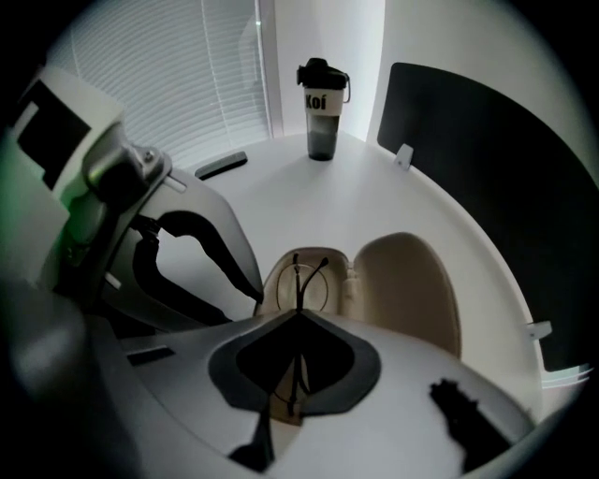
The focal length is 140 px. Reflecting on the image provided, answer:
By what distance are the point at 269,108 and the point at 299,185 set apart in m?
0.383

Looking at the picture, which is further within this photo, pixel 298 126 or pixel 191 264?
pixel 298 126

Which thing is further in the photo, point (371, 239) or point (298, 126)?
point (298, 126)

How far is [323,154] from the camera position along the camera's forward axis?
0.305 meters

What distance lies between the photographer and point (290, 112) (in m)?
0.411

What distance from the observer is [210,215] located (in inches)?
3.29

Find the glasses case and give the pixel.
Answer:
(412, 281)

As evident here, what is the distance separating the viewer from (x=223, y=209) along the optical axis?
90 millimetres

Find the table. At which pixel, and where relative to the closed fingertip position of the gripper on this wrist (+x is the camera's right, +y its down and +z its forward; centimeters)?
(309,195), offset (2.3, -12.7, 13.9)

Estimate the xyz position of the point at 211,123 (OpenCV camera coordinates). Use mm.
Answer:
(-305, -388, 356)

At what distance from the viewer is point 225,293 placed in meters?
0.158

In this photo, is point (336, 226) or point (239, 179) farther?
point (239, 179)

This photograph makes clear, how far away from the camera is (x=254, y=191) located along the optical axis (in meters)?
0.265

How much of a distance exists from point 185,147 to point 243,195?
1.302ft

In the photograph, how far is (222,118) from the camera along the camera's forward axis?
1.178ft

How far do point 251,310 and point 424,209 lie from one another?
0.335 m

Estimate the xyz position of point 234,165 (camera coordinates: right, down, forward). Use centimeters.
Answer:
(-17.1, -18.8, 32.4)

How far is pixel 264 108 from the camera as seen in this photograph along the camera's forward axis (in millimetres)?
391

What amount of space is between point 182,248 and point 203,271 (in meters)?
0.073
